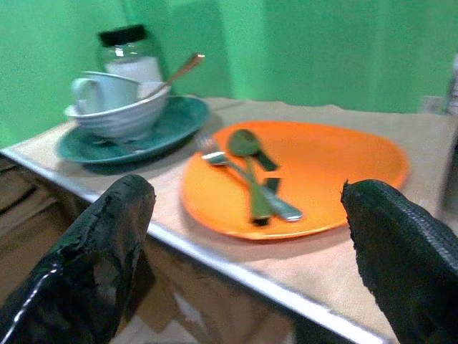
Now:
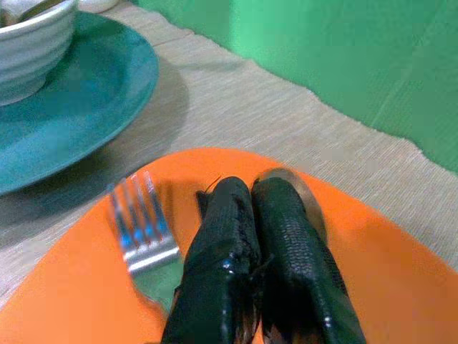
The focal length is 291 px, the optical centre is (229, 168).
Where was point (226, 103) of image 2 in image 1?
[241, 115]
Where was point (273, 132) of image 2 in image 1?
[267, 118]
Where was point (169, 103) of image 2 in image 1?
[213, 122]
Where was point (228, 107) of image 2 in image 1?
[242, 116]
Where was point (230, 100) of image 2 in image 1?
[242, 114]
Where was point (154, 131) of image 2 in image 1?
[212, 130]
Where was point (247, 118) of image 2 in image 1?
[253, 117]
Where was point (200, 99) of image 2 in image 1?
[228, 117]
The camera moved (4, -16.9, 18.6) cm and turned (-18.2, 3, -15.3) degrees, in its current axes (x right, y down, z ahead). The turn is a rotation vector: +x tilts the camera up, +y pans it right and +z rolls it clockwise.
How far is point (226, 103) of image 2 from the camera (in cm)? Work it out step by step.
Same point in image 1: (241, 115)
Lens distortion: small
With the camera's turn undone = (241, 115) rotated by (18.2, -3, 15.3) degrees = (255, 15)
Parallax in y = 15 - 103 = -88 px
Pixels from centre = 15 - 168 = -153 px
Depth = (focal length · move down - pixels from centre · move ahead) / parallax = (291 · (-16.9) - (-153) · 18.6) / (-88) = (-4917.9 - (-2845.8)) / (-88) = -2072.1 / (-88) = 23.5 cm
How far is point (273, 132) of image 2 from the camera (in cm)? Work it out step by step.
Same point in image 1: (267, 118)
Lens distortion: small
With the camera's turn undone = (267, 118) rotated by (18.2, -3, 15.3) degrees = (281, 27)
Parallax in y = 27 - 132 = -105 px
Pixels from centre = 27 - 168 = -141 px
Depth = (focal length · move down - pixels from centre · move ahead) / parallax = (291 · (-16.9) - (-141) · 18.6) / (-105) = (-4917.9 - (-2622.6)) / (-105) = -2295.3 / (-105) = 21.9 cm
